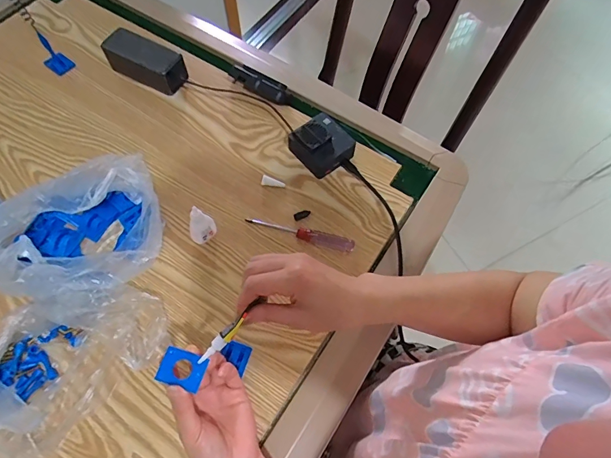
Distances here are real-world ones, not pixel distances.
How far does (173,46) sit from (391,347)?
63.2cm

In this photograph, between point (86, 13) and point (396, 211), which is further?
point (86, 13)

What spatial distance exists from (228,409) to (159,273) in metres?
0.209

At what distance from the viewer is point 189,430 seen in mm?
358

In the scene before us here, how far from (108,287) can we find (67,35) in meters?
0.532

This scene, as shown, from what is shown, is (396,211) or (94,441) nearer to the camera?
(94,441)

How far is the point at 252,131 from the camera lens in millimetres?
628

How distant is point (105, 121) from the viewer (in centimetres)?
63.3

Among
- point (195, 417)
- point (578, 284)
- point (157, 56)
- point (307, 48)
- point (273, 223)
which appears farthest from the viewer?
point (307, 48)

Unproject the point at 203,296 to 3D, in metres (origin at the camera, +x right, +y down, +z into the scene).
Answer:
(-0.131, 0.087, 0.509)

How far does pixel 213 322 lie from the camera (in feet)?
1.616

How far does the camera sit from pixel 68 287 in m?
0.464

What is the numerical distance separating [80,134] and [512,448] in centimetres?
67.0

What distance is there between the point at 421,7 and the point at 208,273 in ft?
2.258

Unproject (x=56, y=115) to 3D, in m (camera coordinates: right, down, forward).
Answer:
(-0.399, -0.182, 0.638)

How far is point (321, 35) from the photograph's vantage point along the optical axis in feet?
5.636

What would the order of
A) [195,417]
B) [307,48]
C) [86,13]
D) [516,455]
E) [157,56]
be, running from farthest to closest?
[307,48] → [86,13] → [157,56] → [195,417] → [516,455]

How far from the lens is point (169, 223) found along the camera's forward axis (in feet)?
1.813

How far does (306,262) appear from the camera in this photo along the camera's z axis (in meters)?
0.351

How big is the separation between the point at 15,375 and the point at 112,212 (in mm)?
224

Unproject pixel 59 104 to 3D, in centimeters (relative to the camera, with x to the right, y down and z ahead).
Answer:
(-40.2, -20.4, 65.0)

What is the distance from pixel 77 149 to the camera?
0.604 meters
